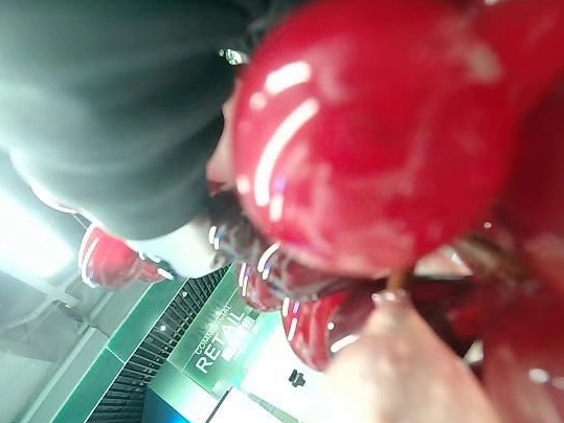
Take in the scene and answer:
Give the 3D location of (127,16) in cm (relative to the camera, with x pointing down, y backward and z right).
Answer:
(-2.8, -4.8, -2.2)

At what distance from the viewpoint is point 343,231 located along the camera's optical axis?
0.200ft

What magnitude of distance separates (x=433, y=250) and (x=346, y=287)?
23 mm

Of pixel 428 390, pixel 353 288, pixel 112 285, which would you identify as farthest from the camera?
pixel 112 285

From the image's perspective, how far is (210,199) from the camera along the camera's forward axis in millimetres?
87

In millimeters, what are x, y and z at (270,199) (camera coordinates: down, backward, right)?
(-2, -64, -2)

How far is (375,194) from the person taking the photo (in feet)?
0.19

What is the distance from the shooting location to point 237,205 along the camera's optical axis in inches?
3.38

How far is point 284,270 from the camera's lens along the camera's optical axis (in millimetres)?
79

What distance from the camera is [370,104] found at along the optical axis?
0.184 feet

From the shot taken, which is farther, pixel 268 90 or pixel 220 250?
pixel 220 250

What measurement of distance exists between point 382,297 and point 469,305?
0.02 meters

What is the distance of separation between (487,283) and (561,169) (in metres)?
0.03

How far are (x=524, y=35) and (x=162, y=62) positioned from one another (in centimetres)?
6.0

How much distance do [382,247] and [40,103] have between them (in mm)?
62

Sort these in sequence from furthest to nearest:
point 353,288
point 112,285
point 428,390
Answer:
point 112,285 → point 353,288 → point 428,390

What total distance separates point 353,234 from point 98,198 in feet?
0.17

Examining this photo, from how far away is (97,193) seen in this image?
65mm

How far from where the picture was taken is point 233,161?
6.9 centimetres

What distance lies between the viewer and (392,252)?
0.208 ft

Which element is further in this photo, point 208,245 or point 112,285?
point 112,285

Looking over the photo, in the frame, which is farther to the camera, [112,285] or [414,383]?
[112,285]

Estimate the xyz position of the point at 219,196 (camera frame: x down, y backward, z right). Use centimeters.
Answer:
(-0.4, -8.9, -1.7)
